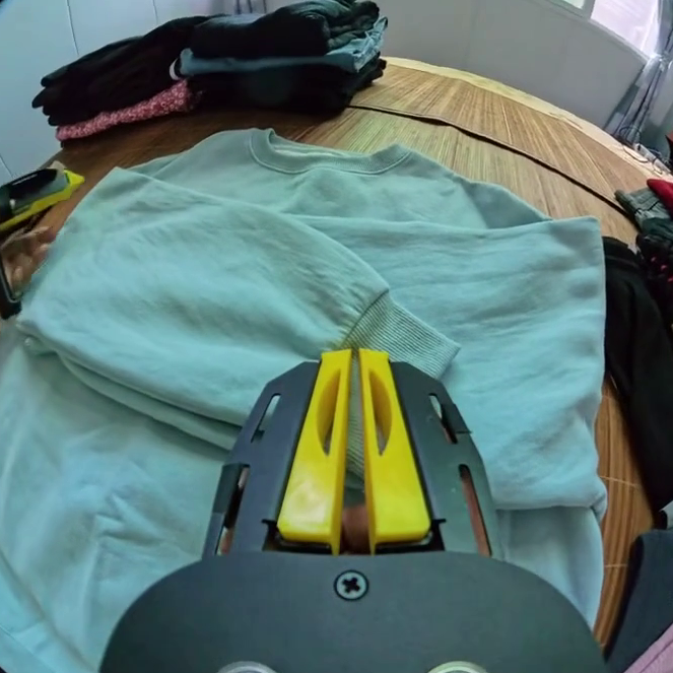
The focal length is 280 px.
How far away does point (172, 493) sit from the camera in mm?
111

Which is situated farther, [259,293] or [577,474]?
[259,293]

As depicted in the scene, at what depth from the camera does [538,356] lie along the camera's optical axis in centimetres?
13.2

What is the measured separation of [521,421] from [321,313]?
115 mm

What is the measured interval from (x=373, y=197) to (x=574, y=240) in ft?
0.546

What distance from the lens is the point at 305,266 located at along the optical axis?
16.5cm

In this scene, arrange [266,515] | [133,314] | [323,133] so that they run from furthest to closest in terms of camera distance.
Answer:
1. [323,133]
2. [133,314]
3. [266,515]

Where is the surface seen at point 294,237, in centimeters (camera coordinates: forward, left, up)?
(17.4, 2.7, 6.3)

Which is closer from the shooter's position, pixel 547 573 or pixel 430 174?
pixel 547 573

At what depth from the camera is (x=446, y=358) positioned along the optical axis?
0.443 ft

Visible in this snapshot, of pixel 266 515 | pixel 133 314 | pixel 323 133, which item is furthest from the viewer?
pixel 323 133

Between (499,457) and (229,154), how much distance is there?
0.345m

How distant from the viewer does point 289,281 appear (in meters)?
0.162

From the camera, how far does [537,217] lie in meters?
0.192

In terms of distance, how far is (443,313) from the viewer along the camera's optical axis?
157 mm

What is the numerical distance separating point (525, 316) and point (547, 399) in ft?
0.214

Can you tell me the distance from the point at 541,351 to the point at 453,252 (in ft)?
0.296

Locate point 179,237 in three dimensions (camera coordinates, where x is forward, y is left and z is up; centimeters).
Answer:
(18.8, 11.6, 7.5)

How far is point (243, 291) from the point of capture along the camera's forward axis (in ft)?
0.514

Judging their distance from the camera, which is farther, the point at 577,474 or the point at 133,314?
the point at 133,314

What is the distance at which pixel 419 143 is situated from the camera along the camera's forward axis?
0.299 m

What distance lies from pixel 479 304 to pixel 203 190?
25.4 cm

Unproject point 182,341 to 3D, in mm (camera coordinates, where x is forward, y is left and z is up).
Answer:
(143, 84, -1)
